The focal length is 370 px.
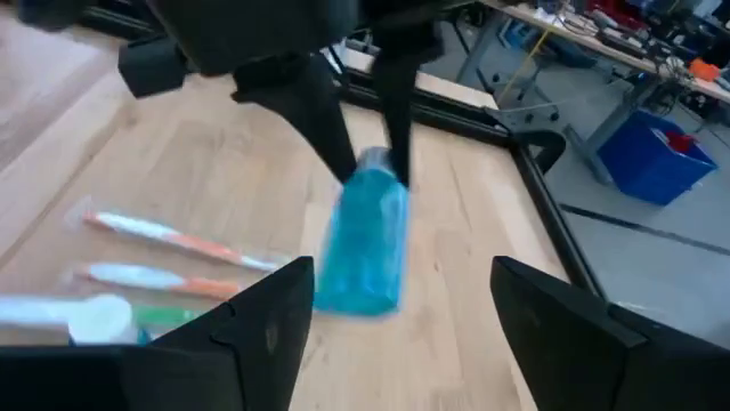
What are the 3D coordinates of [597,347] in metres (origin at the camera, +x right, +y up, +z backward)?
(0.040, -0.024, -0.064)

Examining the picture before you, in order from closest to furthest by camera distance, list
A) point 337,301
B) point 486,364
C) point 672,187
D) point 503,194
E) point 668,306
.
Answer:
point 337,301
point 486,364
point 503,194
point 668,306
point 672,187

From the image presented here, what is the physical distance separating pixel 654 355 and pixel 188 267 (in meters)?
0.28

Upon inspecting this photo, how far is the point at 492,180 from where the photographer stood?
0.50 meters

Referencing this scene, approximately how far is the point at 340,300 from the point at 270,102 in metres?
0.09

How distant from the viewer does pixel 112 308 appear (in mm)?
158

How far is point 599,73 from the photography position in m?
3.77

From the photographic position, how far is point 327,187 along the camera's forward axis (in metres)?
0.39

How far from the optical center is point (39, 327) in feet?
0.71

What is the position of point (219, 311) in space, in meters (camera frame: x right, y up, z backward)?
(-0.028, -0.020, -0.069)

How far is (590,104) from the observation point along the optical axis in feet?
11.04

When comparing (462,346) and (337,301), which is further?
(462,346)

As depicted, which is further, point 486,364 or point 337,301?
point 486,364

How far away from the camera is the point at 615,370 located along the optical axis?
0.06m

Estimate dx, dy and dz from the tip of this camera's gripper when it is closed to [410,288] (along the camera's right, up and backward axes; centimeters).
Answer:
(2.8, -5.4, -22.2)

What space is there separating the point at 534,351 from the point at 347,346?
0.692ft

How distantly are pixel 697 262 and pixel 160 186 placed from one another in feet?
9.75

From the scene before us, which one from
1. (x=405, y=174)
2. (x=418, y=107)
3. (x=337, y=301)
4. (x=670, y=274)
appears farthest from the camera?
(x=670, y=274)

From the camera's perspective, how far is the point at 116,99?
0.38m

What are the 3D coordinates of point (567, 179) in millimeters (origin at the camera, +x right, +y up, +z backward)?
(1345, 188, -2453)

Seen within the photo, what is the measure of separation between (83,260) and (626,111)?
124.32 inches

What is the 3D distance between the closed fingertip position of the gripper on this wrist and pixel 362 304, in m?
0.04

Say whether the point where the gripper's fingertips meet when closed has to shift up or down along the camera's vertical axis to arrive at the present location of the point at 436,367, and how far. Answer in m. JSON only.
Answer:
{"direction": "down", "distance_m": 0.106}

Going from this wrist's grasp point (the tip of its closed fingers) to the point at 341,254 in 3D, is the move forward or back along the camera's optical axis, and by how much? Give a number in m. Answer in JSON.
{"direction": "forward", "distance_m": 0.036}

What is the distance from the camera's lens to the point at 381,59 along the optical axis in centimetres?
14.0

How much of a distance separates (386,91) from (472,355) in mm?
242

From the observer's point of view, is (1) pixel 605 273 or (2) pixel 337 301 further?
(1) pixel 605 273
